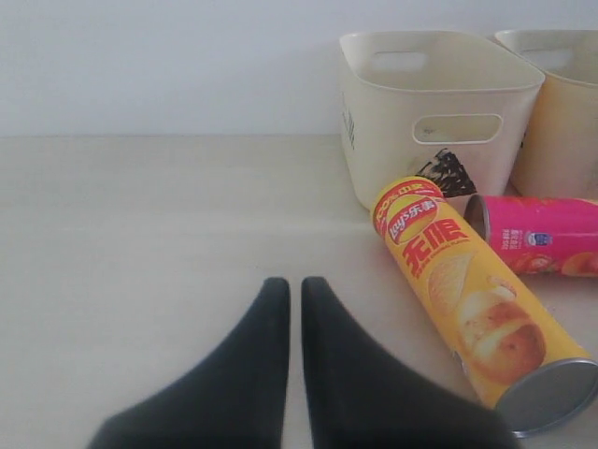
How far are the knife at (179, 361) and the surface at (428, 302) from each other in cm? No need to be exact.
Not in view.

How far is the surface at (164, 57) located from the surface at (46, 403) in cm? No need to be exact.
46 centimeters.

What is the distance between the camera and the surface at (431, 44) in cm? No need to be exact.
62 centimeters.

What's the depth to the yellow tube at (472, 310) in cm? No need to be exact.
31 centimeters.

